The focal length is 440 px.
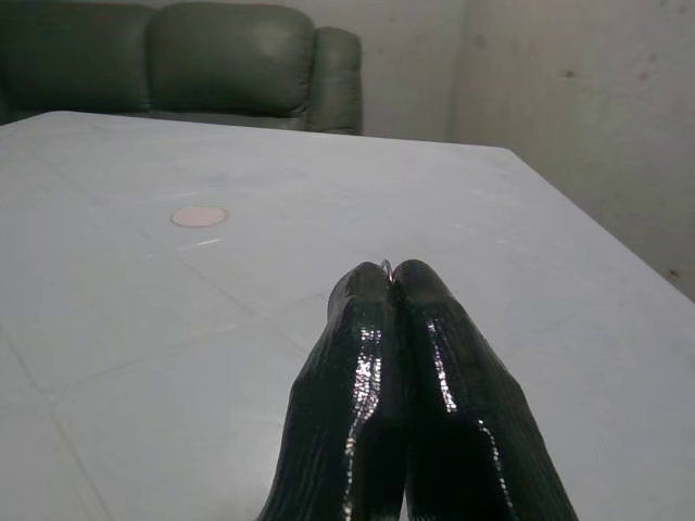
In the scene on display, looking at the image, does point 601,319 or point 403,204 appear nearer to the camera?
point 601,319

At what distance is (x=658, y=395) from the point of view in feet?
0.74

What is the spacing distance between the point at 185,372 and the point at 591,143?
78.6 cm

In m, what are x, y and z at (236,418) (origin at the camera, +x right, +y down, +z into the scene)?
(-0.050, 0.074, 0.202)

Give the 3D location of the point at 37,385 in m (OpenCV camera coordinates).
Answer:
(-0.150, 0.063, 0.214)

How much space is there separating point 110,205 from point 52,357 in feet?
0.73

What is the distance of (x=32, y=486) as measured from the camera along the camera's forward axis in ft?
0.55

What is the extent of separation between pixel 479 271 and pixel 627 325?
0.10 meters

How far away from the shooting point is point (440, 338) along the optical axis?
6.8 cm

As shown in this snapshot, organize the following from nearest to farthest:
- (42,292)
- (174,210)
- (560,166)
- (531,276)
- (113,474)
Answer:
(113,474)
(42,292)
(531,276)
(174,210)
(560,166)

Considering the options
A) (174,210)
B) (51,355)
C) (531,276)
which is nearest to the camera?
(51,355)

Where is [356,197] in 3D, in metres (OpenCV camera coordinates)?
(0.011, -0.064, 0.480)

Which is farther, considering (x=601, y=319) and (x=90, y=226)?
(x=90, y=226)

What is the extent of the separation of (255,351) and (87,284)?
0.14 metres

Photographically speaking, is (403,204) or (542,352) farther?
(403,204)

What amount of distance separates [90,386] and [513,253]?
1.043ft

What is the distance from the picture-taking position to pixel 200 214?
413mm

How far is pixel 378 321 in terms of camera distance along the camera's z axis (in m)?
0.07

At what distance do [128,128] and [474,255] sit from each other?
0.76 metres

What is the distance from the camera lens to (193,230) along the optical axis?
38.1 cm

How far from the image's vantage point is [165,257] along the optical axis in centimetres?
33.6

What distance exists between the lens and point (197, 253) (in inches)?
13.56

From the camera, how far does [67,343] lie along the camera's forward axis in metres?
0.24
